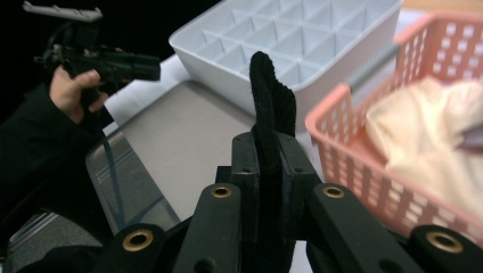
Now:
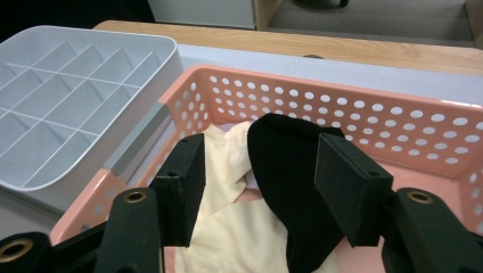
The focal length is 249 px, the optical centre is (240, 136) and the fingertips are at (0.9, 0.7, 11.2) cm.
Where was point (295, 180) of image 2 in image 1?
out of view
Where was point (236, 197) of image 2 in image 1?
[450, 148]
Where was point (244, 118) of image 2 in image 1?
[464, 77]
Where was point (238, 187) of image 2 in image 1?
[453, 140]
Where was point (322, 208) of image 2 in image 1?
out of view
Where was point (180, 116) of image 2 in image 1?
[403, 60]
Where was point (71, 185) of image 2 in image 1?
[309, 95]
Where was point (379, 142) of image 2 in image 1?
out of view
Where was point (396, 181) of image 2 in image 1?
out of view
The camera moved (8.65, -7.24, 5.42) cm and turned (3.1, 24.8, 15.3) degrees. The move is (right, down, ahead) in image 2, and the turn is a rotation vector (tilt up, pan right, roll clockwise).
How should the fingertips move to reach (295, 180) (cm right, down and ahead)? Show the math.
Match in image 1: out of view, so can't triangulate
Depth ≈ 21.6 cm
Right of the camera = (x - centre x) × depth / focal length = (295 - 240) × 21.6 / 249 = 4.8 cm
Down from the camera = (y - centre y) × depth / focal length = (180 - 136) × 21.6 / 249 = 3.8 cm
Offset = (right, down, depth) - fingertips = (4.8, 3.8, 21.6) - (0.9, 0.7, 11.2) = (3.9, 3.1, 10.4) cm
Would the fingertips close on that exact spot? no
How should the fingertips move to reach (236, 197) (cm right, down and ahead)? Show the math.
Match in image 1: (450, 148)
Lens distortion: small
Without the rotation = (450, 148) rotated by (-3.1, -24.8, -15.3) degrees = (308, 126)
Parallax in x = 308 - 236 = 72 px
Pixels from centre = 308 - 240 = 68 px
Depth = (focal length × move right - pixels from centre × move ahead) / parallax = (249 × 8.65 - 68 × 5.42) / 72 = (2153.85 - 368.56) / 72 = 1785.29 / 72 = 24.8 cm
Right of the camera = (x - centre x) × depth / focal length = (236 - 240) × 24.8 / 249 = -0.4 cm
Down from the camera = (y - centre y) × depth / focal length = (197 - 136) × 24.8 / 249 = 6.1 cm
Offset = (right, down, depth) - fingertips = (-0.4, 6.1, 24.8) - (0.9, 0.7, 11.2) = (-1.3, 5.4, 13.6) cm
Would the fingertips close on that exact spot? no
